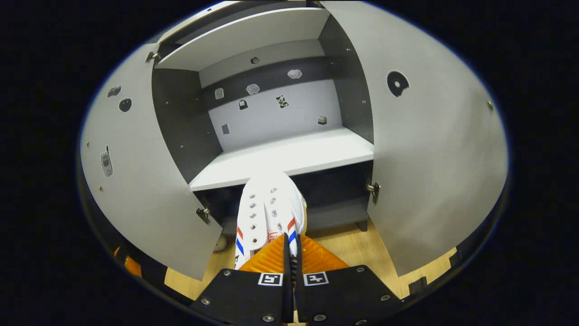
(1) In three-dimensional space, how far apart are pixel (317, 254) and pixel (317, 261) in millimeters?
Solution: 10 millimeters
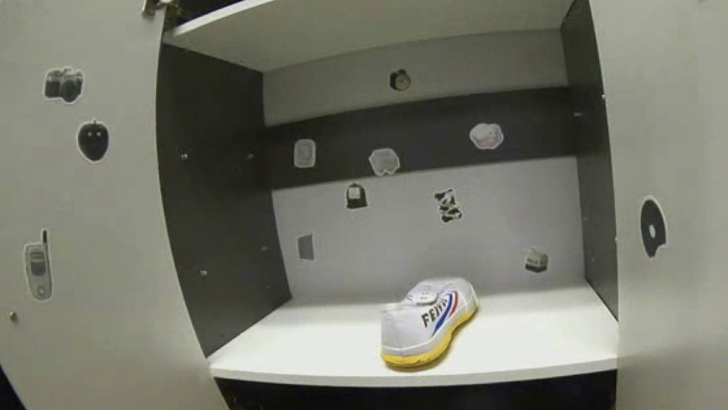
(2) In three-dimensional space, how far apart are pixel (697, 225) and pixel (294, 185) in millimeters?
Solution: 437 millimeters
